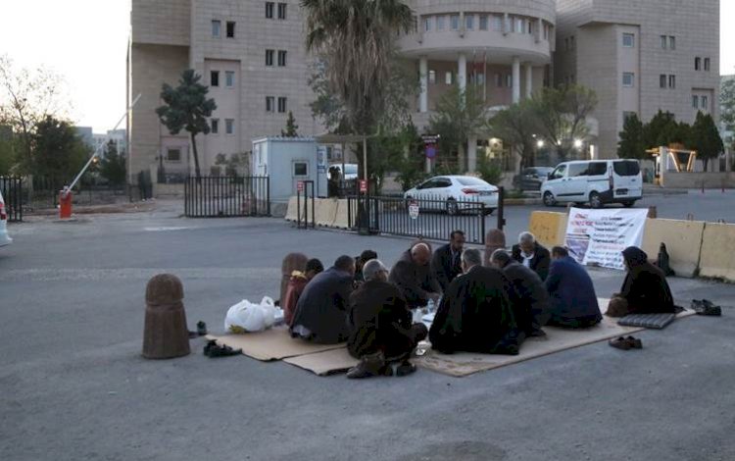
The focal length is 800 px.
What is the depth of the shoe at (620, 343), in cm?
851.6
